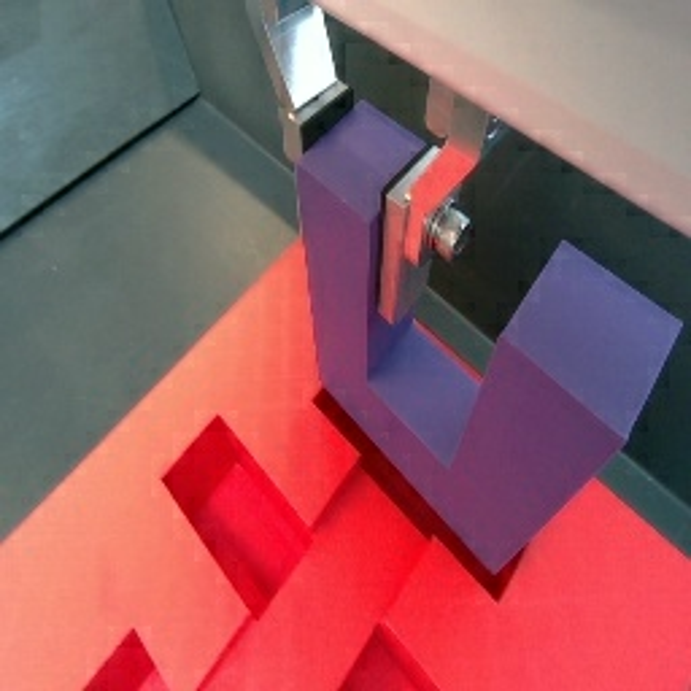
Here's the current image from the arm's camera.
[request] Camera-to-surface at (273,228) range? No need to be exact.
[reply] ~33 centimeters.
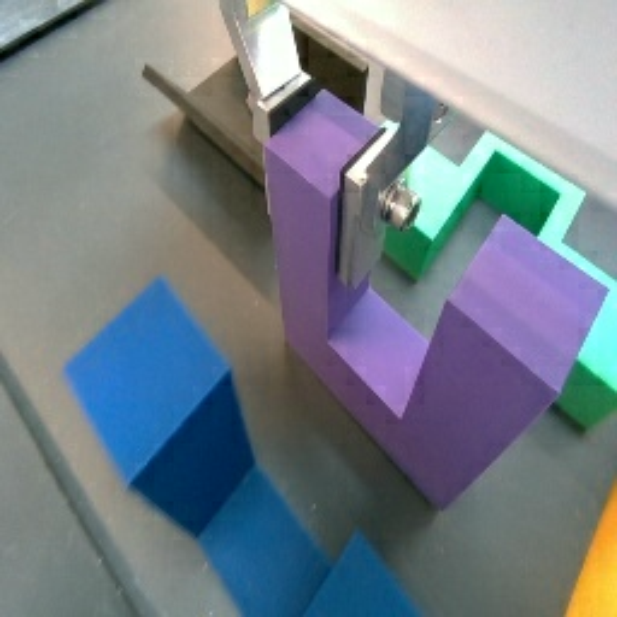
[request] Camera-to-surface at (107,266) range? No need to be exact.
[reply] ~23 centimeters.
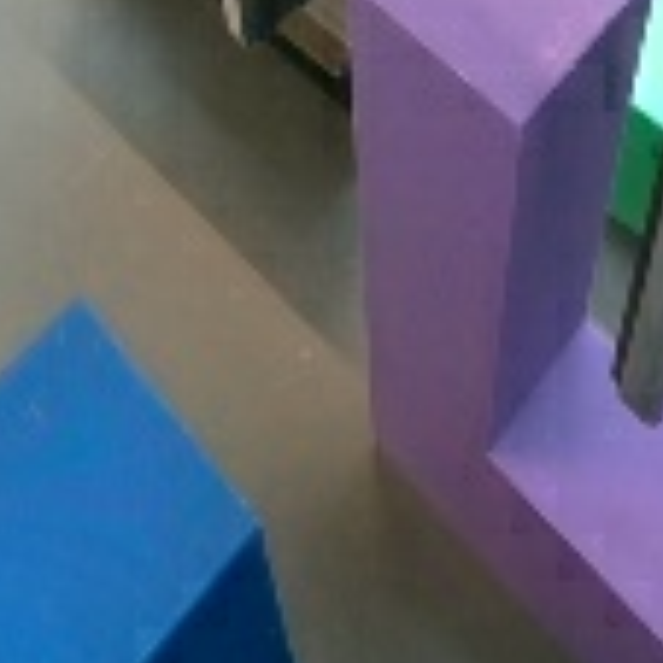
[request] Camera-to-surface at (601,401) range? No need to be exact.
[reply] ~17 centimeters.
